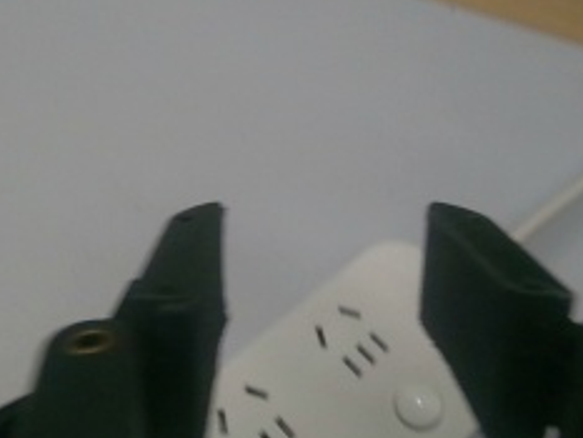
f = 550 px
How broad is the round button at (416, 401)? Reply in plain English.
I'd estimate 14 mm.
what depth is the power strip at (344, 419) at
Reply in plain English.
I'd estimate 165 mm.
